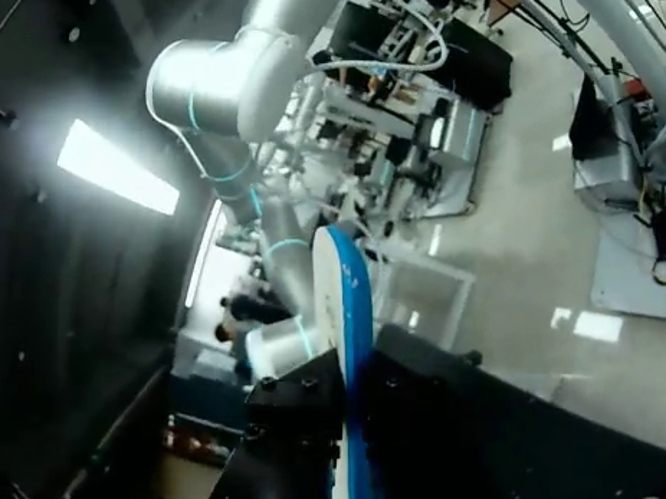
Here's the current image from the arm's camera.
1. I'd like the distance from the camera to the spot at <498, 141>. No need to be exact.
1.59 m.
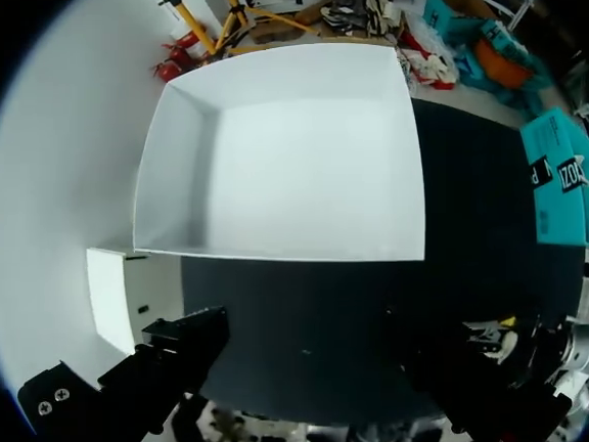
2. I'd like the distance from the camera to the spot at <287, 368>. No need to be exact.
0.33 m.
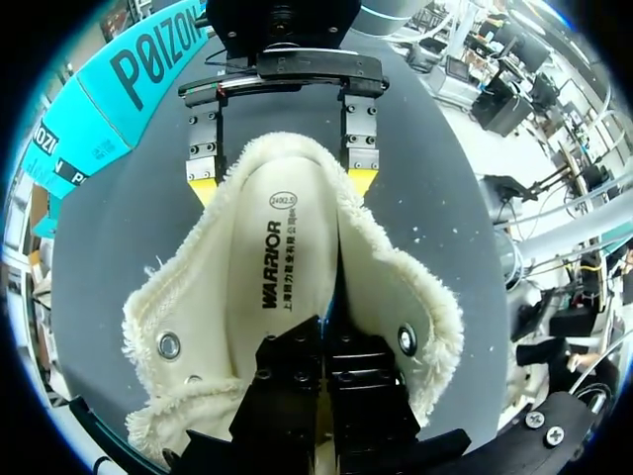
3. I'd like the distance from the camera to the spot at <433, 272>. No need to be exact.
0.15 m.
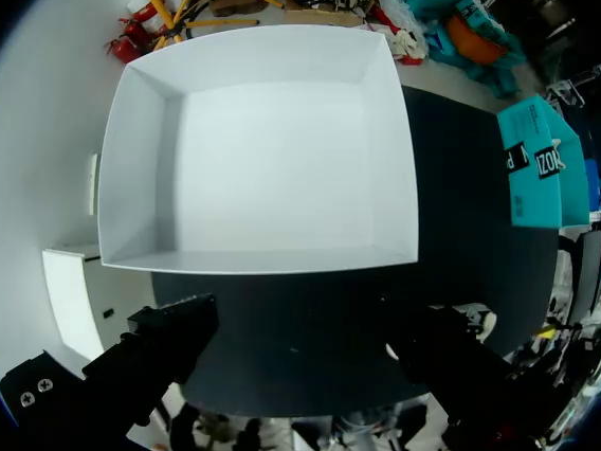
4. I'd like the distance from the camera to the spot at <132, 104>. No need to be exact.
0.23 m.
